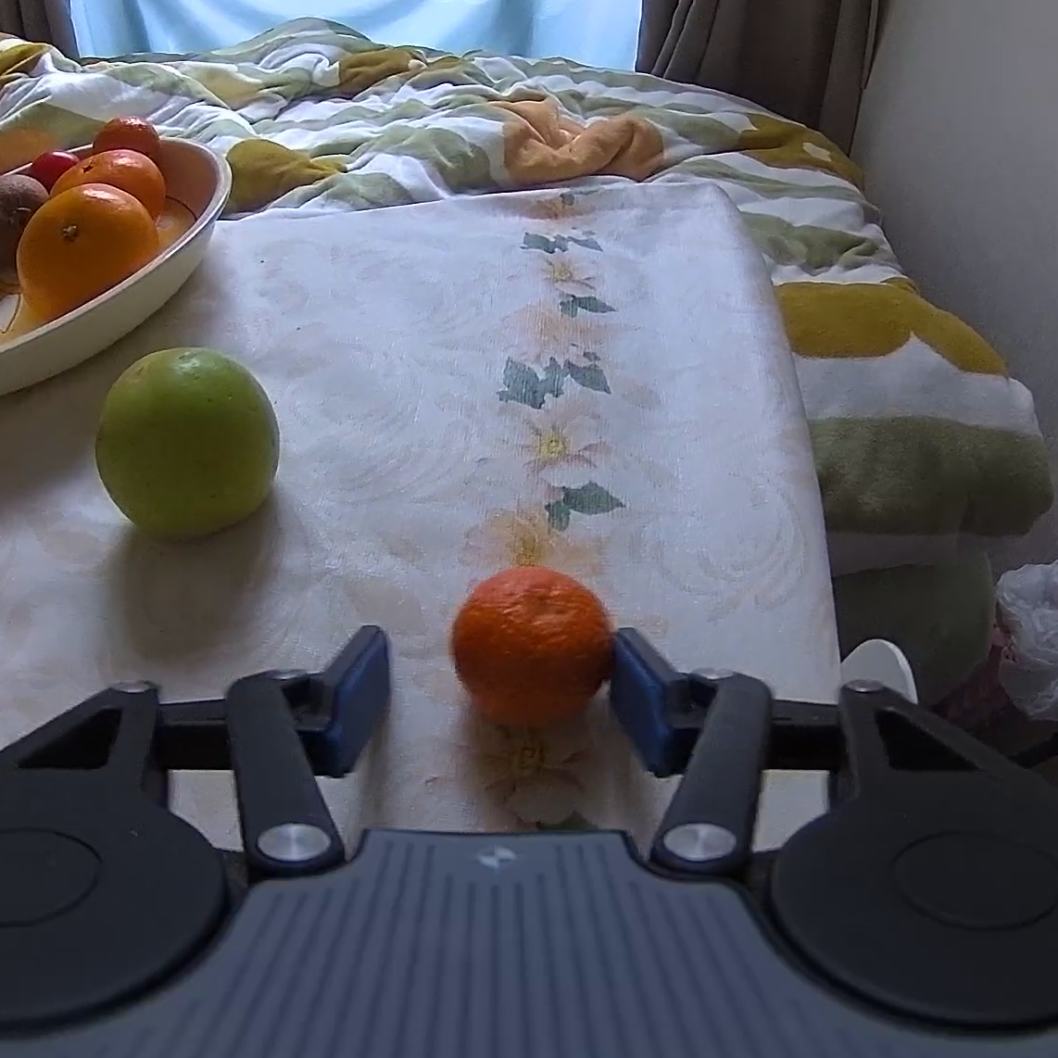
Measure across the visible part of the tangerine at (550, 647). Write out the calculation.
True size ≈ 3.1 cm
Edge pixels: (450, 647), (611, 647)
Size in pixels = 611 - 450 = 161 px
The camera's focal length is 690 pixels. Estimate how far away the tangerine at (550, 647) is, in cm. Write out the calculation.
Depth = focal length · true size / size in pixels = 690 · 3.1 / 161 = 13.3 cm
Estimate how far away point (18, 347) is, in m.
0.188
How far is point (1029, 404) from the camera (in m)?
0.377
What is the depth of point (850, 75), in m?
0.976
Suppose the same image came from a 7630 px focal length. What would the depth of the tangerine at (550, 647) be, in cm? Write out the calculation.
Depth = focal length · true size / size in pixels = 7630 · 3.1 / 161 = 146.9 cm
